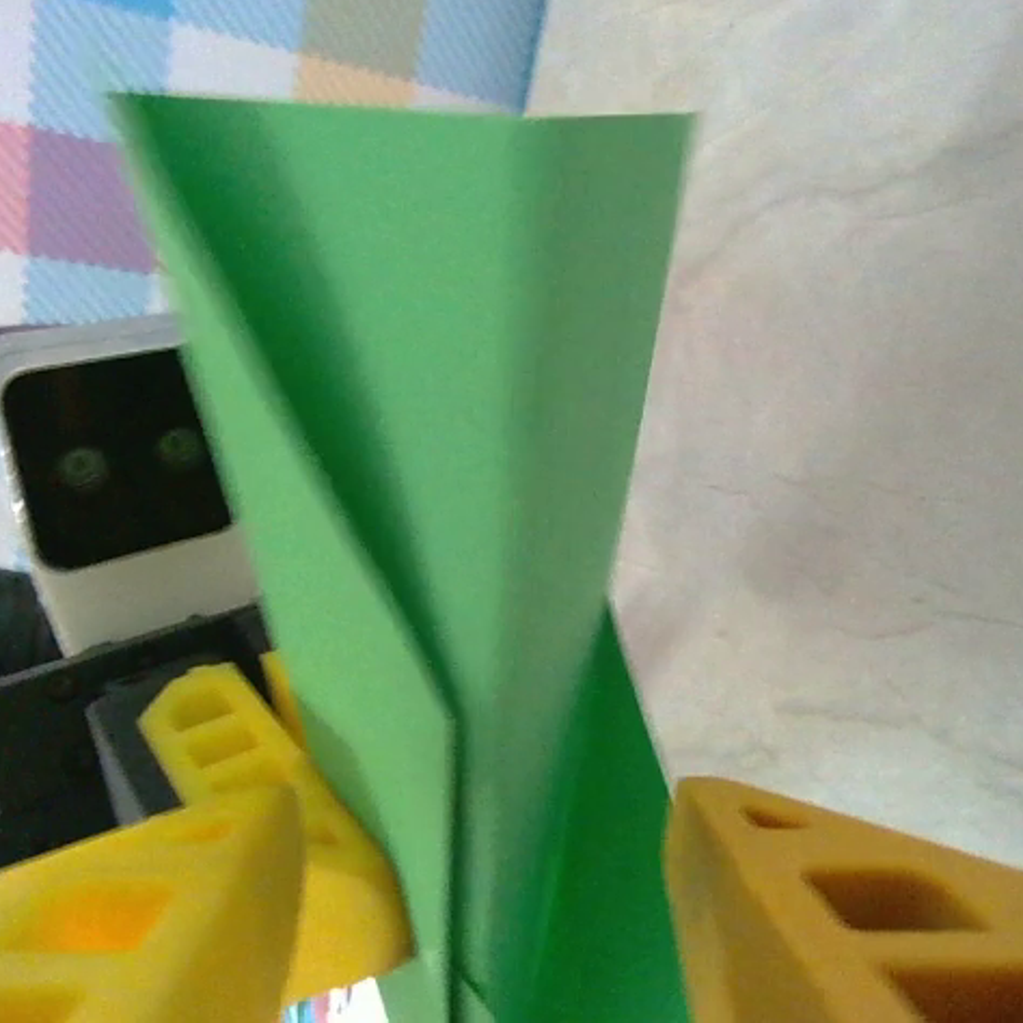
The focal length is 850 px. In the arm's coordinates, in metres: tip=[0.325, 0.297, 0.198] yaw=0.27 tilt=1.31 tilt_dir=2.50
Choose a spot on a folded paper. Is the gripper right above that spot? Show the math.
Folded paper: at (437, 398)
Going straight down, the gripper lands at: (482, 827)
Gap right in the image ≈ 0.028 m, ignoring height (the point only appears left of the landing spot because of the viewpoint)
Gap up in the image ≈ 0.035 m
Image right, in the arm's axes = (cos(yaw), sin(yaw)) = (cos(0.27), sin(0.27)) = (0.964, 0.267)
Image up, in the arm's axes = (-sin(yaw), cos(yaw)) = (-0.267, 0.964)
Move = gap right × image right + gap up × image up = 0.028 × (0.964, 0.267) + 0.035 × (-0.267, 0.964) = (0.018, 0.041) m
Target = tip + move = (0.325, 0.297) + (0.018, 0.041) = (0.343, 0.338) m
Length of the move = √(0.018² + 0.041²) = 0.045 m
Lined up (within 0.02 m)? 0.045 ≥ 0.02, so no
